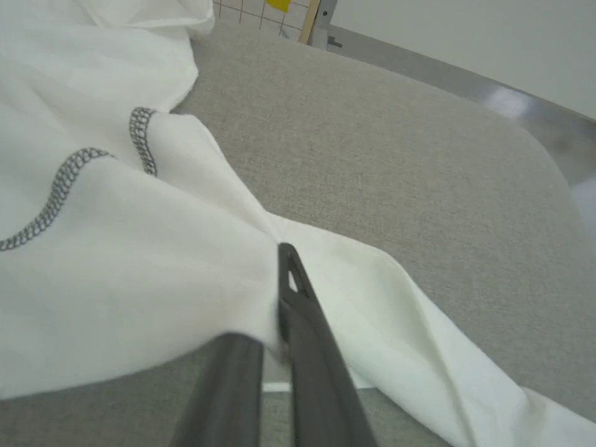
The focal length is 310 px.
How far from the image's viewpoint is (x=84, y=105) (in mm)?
147

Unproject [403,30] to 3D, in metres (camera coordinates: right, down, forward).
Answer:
(0.288, -0.527, 0.857)

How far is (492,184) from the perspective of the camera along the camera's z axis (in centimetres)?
26.5

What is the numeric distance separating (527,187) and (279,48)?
0.812ft

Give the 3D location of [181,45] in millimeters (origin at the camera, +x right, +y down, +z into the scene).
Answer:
(-80, -123, 202)

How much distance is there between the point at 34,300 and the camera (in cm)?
10.6

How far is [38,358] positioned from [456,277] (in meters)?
0.220

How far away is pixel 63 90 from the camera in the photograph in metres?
0.147

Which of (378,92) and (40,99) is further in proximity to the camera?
(378,92)

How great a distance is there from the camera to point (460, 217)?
0.754 ft

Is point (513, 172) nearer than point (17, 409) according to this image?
No

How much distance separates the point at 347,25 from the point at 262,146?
0.846 m

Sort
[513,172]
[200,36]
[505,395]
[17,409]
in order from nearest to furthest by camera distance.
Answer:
[17,409], [505,395], [200,36], [513,172]

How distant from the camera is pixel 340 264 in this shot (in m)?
0.166

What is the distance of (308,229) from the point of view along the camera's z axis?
16.8cm

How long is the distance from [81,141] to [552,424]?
282 mm

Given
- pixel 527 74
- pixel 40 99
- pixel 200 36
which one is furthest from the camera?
pixel 527 74

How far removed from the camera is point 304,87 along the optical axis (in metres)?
0.242

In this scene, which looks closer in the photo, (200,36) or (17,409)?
(17,409)

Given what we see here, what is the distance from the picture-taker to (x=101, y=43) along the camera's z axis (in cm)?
17.5

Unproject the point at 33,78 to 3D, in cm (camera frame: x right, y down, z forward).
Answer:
(-14.2, -7.9, 14.6)

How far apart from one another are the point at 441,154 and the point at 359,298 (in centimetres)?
15.9

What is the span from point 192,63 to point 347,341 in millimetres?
199
